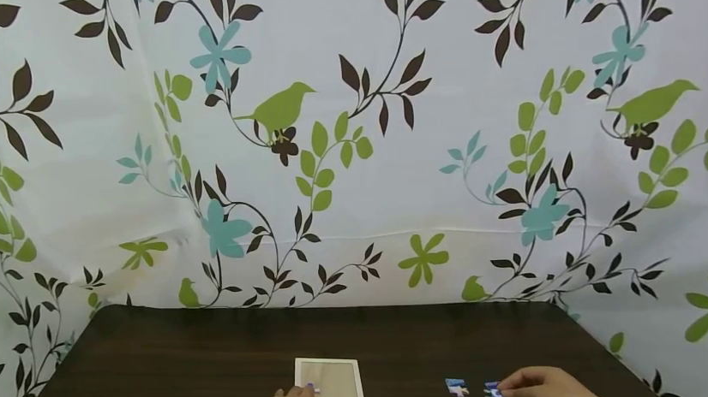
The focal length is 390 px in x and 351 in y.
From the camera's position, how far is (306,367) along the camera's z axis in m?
0.661

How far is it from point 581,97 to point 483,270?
1.201ft

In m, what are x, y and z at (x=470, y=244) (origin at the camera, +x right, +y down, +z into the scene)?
(0.212, 0.097, 0.778)

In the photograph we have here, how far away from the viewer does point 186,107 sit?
0.524 meters

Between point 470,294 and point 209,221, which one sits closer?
point 209,221

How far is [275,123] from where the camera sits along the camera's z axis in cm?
56.6

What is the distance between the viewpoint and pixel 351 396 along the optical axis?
2.000 ft

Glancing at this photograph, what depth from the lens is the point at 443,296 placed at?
845 millimetres

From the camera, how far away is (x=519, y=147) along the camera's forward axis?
26.98 inches

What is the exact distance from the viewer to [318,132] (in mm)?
588

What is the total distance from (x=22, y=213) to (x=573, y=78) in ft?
2.696

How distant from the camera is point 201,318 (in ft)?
2.582

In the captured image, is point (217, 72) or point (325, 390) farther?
point (325, 390)

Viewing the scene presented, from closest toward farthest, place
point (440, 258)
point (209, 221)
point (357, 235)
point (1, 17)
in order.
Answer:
point (1, 17), point (209, 221), point (357, 235), point (440, 258)

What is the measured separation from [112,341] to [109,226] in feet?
0.921

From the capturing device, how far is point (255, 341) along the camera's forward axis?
0.724 m

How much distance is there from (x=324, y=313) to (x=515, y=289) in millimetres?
393

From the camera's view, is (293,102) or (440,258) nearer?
(293,102)

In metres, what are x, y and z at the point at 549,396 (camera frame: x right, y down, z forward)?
(0.237, 0.272, 0.519)

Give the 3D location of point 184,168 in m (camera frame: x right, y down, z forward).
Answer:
(-0.262, -0.054, 0.579)

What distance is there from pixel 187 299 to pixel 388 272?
1.307ft

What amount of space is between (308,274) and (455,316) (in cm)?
34.9

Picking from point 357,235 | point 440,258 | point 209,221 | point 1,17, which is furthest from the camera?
point 440,258
